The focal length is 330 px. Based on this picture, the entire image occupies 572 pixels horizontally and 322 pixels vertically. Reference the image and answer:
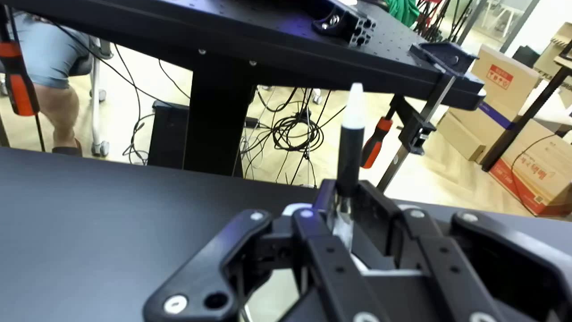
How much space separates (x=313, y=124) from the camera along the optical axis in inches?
61.51

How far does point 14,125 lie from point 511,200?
2791 millimetres

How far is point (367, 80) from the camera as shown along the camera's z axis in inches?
15.61

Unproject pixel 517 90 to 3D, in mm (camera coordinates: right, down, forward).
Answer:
(1535, -483, 2196)

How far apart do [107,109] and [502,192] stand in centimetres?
249.4

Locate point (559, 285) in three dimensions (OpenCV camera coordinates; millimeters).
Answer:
(75, 34, 91)

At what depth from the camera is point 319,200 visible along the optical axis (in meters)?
0.147

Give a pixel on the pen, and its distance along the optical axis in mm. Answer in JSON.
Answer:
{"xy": [351, 152], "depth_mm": 149}

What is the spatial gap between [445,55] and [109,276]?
44.6 centimetres

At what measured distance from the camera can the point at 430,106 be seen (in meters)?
0.419

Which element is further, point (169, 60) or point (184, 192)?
point (169, 60)

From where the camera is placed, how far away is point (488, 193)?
2180mm

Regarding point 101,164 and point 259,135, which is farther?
point 259,135

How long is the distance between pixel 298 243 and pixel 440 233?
4.7cm

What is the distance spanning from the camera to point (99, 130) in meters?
1.512

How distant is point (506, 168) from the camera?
7.546 feet

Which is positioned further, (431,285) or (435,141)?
(435,141)

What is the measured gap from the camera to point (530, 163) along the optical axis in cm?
215.4
